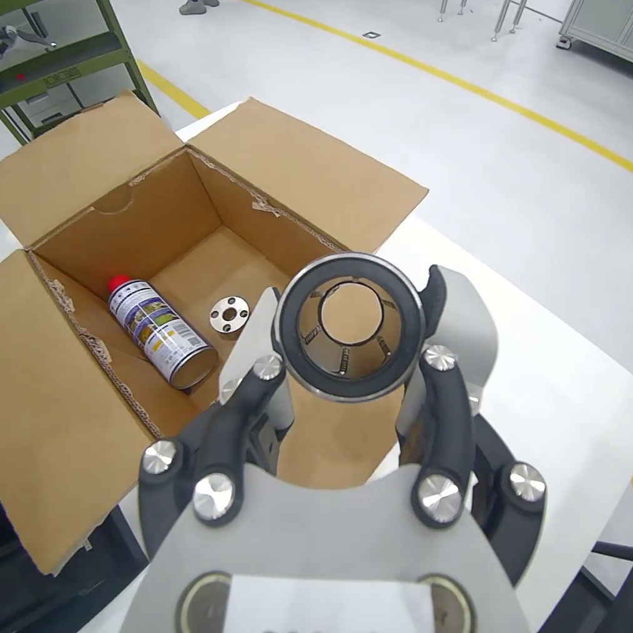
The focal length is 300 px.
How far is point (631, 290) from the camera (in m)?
1.15
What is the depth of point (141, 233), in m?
0.41
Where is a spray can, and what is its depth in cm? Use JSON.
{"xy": [157, 332], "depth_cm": 36.1}
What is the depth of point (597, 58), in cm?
221.4
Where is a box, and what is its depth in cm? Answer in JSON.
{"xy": [77, 374], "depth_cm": 24.7}
